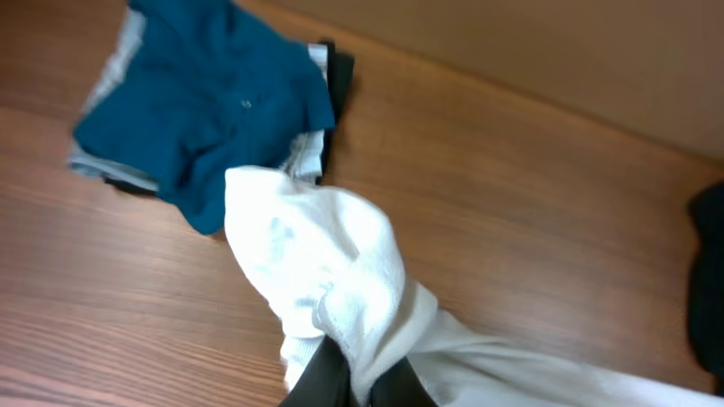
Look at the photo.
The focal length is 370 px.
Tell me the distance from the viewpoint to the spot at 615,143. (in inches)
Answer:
25.4 inches.
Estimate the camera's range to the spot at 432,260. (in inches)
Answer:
20.9 inches.
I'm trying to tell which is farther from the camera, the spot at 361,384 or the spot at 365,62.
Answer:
The spot at 365,62.
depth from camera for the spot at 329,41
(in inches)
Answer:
22.5 inches.
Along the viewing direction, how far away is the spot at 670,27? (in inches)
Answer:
17.4 inches.
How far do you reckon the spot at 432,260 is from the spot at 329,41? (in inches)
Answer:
14.6 inches.
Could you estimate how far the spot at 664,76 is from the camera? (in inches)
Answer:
20.5 inches.
